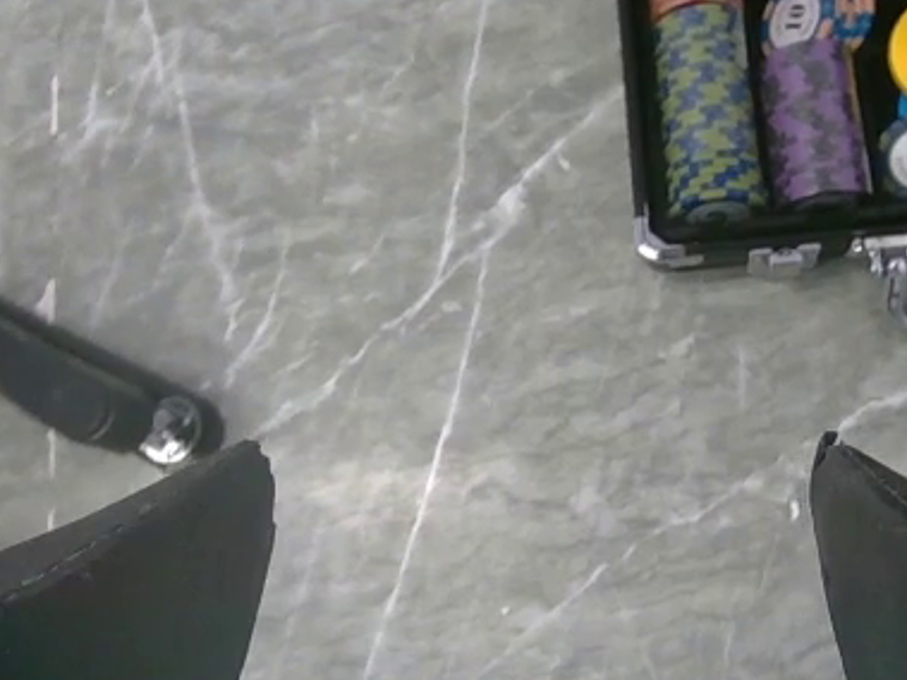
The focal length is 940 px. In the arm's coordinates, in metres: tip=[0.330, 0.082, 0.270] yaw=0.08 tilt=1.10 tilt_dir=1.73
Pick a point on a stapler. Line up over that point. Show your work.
Stapler: at (65, 381)
Spot straight below the gripper: (658, 520)
Offset right in the image ≈ -0.230 m
Offset up in the image ≈ 0.052 m
Image right, in the arm's axes = (cos(yaw), sin(yaw)) = (cos(0.08), sin(0.08)) = (0.997, 0.080)
Image up, in the arm's axes = (-sin(yaw), cos(yaw)) = (-0.080, 0.997)
Move = offset right × image right + offset up × image up = -0.230 × (0.997, 0.080) + 0.052 × (-0.080, 0.997) = (-0.233, 0.033) m
New position = tip + move = (0.330, 0.082) + (-0.233, 0.033) = (0.097, 0.115) m
Length of the move = √((-0.233)² + 0.033²) = 0.235 m
Lined up before the move (within 0.02 m)? 0.235 ≥ 0.02, so no
